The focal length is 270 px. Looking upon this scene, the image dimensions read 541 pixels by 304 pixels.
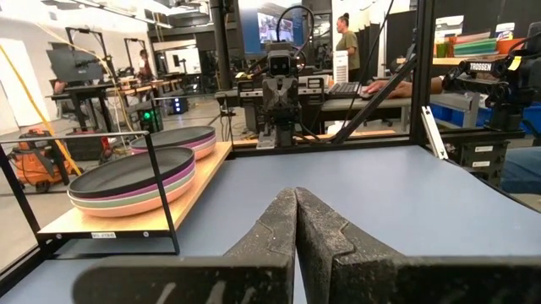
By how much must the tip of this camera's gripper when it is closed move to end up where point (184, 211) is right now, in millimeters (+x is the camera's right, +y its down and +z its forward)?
(-147, 69, 316)

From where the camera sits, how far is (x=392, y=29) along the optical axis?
3.41 meters

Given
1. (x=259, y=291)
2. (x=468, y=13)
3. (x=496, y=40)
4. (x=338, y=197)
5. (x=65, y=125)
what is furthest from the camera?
(x=65, y=125)

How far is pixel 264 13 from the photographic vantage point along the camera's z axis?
41.59 inches

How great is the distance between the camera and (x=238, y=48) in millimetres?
1081

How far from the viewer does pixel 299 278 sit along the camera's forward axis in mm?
328

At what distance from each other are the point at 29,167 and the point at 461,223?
3886mm

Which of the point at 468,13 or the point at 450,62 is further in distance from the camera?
the point at 468,13

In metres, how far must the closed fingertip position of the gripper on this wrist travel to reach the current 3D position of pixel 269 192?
0.45

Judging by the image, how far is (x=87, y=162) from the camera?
3.45m

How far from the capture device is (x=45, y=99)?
158.69 inches

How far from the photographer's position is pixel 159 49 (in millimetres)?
4321

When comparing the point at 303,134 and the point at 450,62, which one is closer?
the point at 303,134

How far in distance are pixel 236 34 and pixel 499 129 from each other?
96.0cm

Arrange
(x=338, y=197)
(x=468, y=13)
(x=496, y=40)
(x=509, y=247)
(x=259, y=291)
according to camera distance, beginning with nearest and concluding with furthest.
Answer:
(x=259, y=291) → (x=509, y=247) → (x=338, y=197) → (x=496, y=40) → (x=468, y=13)

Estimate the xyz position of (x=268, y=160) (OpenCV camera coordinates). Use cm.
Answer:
(-1.2, 1.5, 73.0)

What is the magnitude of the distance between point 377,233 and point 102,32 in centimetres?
513.7

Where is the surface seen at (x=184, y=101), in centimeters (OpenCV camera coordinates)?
(-140.7, -85.2, 436.6)

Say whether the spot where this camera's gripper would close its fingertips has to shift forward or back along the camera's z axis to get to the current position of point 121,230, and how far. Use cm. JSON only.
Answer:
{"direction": "forward", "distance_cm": 26.7}

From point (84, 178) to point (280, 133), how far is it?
1.572ft

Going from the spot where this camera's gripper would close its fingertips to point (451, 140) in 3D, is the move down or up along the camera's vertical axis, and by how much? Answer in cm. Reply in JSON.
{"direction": "up", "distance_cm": 5.9}

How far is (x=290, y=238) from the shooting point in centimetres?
6.5

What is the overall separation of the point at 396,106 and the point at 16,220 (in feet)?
10.20

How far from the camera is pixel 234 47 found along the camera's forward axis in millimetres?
1152

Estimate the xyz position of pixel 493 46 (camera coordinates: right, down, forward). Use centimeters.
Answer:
(154.1, -75.7, 189.3)

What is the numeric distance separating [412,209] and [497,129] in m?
0.53
